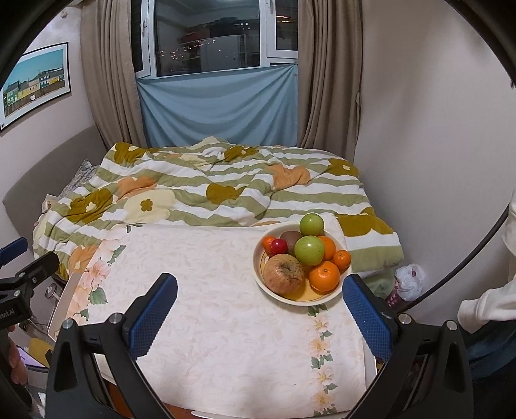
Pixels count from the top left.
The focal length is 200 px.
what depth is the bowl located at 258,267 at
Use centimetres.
38.0 centimetres
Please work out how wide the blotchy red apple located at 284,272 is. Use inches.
3.0 inches
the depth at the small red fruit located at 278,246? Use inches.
14.6 inches
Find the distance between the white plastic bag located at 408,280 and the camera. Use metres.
0.607 metres
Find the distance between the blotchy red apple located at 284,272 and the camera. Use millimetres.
311 millimetres
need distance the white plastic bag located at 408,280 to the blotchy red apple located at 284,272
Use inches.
25.8 inches
